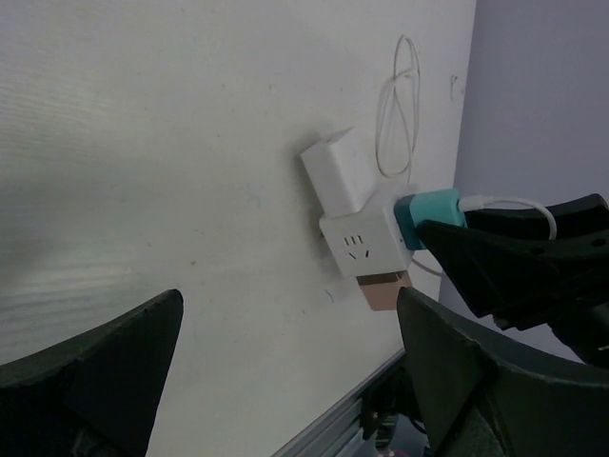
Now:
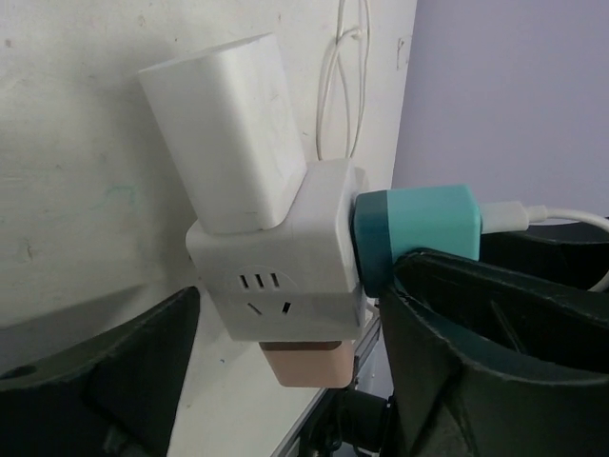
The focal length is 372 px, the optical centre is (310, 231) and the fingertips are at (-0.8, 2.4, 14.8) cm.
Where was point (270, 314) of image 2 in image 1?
[360, 258]
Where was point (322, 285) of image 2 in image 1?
[381, 240]
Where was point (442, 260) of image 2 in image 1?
[435, 224]
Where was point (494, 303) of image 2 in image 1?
[463, 245]
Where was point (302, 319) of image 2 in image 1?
[375, 260]
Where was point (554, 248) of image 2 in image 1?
[522, 220]
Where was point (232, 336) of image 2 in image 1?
[343, 273]
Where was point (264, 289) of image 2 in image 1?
[355, 244]
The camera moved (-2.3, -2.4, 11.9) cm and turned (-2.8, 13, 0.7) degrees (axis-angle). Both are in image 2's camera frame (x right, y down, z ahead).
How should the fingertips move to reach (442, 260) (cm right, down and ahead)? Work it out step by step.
Same point in image 1: (435, 224)
Lens distortion: small
With the camera's turn undone = (435, 224) rotated by (2.8, -13, -0.7) degrees = (346, 206)
Shift in x = 346 - 442 = -96 px
Pixels from centre = 346 - 310 = 36 px
Depth = (focal length * move right - pixels from centre * move ahead) / shift = (372 * (-2.3) - 36 * 11.9) / (-96) = (-855.6 - 428.4) / (-96) = -1284 / (-96) = 13.4 cm
Right of the camera = (x - centre x) * depth / focal length = (442 - 310) * 13.4 / 372 = 4.8 cm
Down from the camera = (y - centre y) * depth / focal length = (260 - 231) * 13.4 / 372 = 1.0 cm
Offset = (right, down, depth) - fingertips = (4.8, 1.0, 13.4) - (-0.8, 2.4, 14.8) = (5.6, -1.4, -1.4) cm
If I closed now, would that point be between the fingertips? no
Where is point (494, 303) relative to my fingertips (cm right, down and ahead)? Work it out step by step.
Same point in image 1: (463, 245)
Lens distortion: small
With the camera's turn undone = (463, 245) rotated by (2.8, -13, -0.7) degrees = (371, 225)
Shift in x = 371 - 494 = -123 px
Pixels from centre = 371 - 310 = 61 px
Depth = (focal length * move right - pixels from centre * move ahead) / shift = (372 * (-2.3) - 61 * 11.9) / (-123) = (-855.6 - 725.9) / (-123) = -1581.5 / (-123) = 12.9 cm
Right of the camera = (x - centre x) * depth / focal length = (494 - 310) * 12.9 / 372 = 6.4 cm
Down from the camera = (y - centre y) * depth / focal length = (303 - 231) * 12.9 / 372 = 2.5 cm
Offset = (right, down, depth) - fingertips = (6.4, 2.5, 12.9) - (-0.8, 2.4, 14.8) = (7.2, 0.1, -1.9) cm
If I closed now, would that point be between the fingertips? no
